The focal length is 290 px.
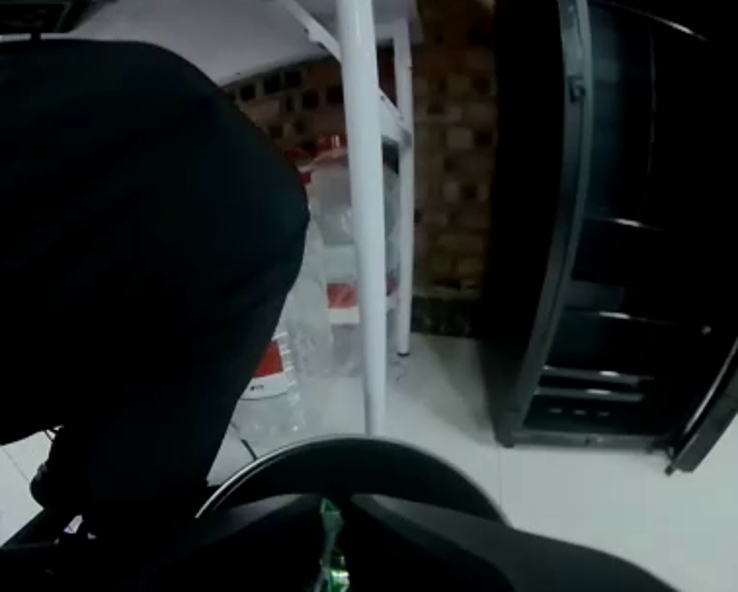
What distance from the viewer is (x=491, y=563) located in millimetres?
45

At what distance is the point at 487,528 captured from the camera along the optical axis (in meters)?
0.063

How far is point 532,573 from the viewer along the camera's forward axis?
0.040m

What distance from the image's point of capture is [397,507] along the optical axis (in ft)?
0.262

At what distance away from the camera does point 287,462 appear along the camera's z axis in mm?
267

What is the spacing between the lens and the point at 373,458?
0.929 feet

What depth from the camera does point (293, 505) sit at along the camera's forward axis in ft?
0.264
